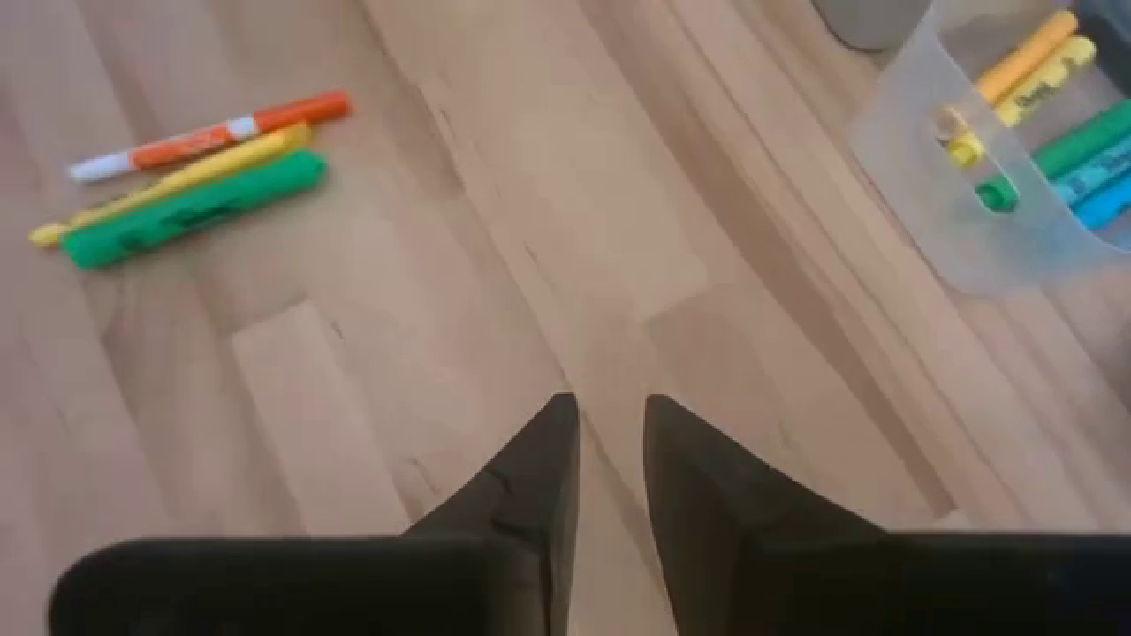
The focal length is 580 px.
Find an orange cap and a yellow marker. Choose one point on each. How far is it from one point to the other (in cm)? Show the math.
Orange cap: pixel (324, 106), depth ≈ 29.5 cm
Yellow marker: pixel (265, 149), depth ≈ 28.5 cm
Difference in the image plane ≈ 3.5 cm
Depth difference = 29.5 - 28.5 = 1.0 cm
Straight-line distance = √(difference in the image plane² + depth difference²) = √(3.5² + 1.0²) = 3.6 cm
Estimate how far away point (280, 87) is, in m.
0.306
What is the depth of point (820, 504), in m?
0.065
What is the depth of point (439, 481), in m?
0.258
